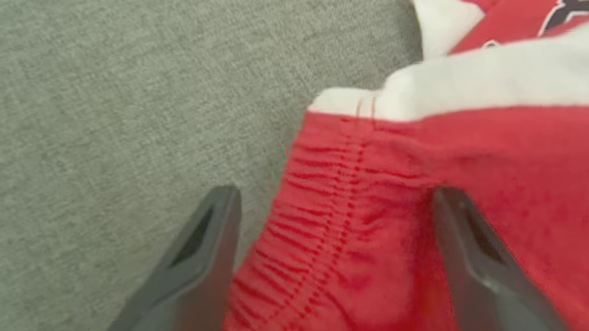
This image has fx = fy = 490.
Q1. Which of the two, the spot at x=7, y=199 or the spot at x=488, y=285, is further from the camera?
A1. The spot at x=7, y=199 is deeper.

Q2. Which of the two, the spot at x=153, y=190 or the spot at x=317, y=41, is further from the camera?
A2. The spot at x=317, y=41 is deeper.

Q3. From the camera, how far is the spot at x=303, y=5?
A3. 0.144m, roughly.

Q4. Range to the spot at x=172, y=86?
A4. I'd estimate 0.127m.

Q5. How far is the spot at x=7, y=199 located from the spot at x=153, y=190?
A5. roughly 0.032m

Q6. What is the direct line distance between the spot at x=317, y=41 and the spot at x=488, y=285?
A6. About 0.089m, straight-line.

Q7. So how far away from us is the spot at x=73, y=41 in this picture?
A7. Around 0.125m.

